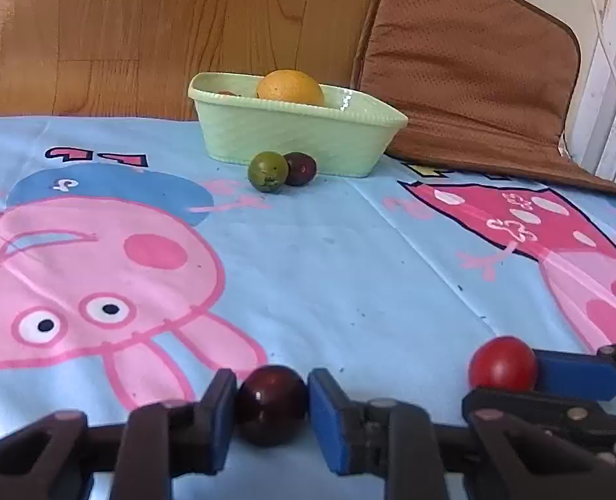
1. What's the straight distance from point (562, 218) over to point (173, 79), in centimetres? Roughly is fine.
41 centimetres.
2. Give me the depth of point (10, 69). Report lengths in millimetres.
413 millimetres.
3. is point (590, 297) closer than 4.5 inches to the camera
No.
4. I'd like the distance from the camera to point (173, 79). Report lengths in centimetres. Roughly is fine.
48 centimetres.
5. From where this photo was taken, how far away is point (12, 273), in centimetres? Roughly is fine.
19 centimetres.
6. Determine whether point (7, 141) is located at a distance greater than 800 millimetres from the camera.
No.
